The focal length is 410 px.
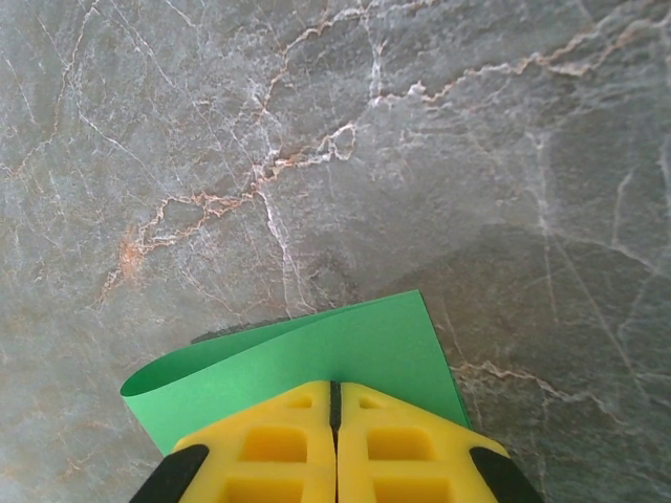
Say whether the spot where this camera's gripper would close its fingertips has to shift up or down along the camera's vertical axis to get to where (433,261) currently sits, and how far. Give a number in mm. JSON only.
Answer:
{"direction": "up", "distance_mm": 33}

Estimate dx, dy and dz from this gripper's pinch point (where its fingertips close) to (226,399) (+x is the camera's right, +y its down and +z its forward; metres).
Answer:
(-0.028, 0.002, 0.007)

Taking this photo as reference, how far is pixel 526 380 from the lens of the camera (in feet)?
0.229

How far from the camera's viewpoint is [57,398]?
0.193 m

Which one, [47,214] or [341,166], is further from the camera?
[47,214]

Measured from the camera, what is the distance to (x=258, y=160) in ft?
0.290

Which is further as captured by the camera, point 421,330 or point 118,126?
point 118,126

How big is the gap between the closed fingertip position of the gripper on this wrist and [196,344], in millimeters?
48

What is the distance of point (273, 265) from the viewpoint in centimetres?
9.4

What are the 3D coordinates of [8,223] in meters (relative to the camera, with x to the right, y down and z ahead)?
(-0.138, -0.010, 0.169)

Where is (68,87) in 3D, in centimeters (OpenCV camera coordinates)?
(-8.0, -4.7, 12.0)

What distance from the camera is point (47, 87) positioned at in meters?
0.126

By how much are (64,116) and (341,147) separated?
10.0cm

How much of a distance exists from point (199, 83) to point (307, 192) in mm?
37

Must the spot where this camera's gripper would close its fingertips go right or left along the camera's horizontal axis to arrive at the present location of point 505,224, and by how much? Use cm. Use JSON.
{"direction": "right", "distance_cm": 2.6}

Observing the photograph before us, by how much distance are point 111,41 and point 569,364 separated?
0.412 ft

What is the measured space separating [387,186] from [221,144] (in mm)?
42

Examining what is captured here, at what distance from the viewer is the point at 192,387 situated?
0.106 m

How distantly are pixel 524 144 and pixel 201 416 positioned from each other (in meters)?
0.099

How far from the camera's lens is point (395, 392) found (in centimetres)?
8.0

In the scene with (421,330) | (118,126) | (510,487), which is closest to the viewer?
(510,487)

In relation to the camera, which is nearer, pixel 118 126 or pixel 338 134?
pixel 338 134

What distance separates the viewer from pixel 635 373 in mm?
61

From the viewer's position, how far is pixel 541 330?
0.066 metres

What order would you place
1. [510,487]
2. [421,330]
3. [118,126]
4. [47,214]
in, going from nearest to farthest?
[510,487], [421,330], [118,126], [47,214]

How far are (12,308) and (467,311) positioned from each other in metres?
0.216

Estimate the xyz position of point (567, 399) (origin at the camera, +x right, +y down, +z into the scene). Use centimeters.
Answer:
(3.8, 2.5, 6.7)
